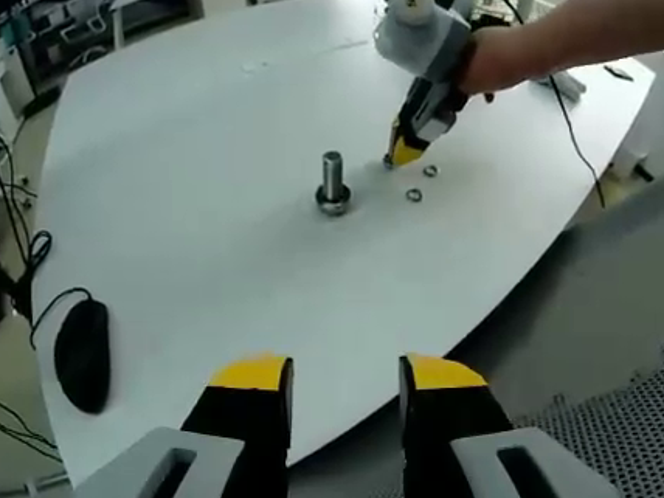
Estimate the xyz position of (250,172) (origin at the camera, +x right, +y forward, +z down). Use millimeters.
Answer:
(-100, 382, -91)

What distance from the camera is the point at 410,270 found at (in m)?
0.301

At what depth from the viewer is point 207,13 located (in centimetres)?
227.1

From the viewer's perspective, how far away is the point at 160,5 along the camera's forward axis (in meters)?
3.324

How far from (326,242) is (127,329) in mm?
216

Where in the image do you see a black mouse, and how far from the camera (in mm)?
(81, 357), 225 mm

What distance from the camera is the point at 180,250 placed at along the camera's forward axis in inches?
12.45

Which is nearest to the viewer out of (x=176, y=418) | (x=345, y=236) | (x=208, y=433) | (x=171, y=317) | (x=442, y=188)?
(x=208, y=433)

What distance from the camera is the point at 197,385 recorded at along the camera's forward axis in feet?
0.780

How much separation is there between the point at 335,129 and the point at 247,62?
326 millimetres

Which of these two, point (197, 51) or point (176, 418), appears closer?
point (176, 418)

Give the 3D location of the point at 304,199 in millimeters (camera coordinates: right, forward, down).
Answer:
(-30, 355, -54)

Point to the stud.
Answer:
[331,180]

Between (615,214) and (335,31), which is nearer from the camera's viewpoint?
(615,214)

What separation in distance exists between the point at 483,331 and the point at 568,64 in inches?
9.93

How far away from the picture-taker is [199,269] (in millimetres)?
304

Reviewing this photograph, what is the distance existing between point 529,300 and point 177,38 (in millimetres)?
1071

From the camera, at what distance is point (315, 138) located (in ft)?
1.378

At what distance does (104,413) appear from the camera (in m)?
0.212
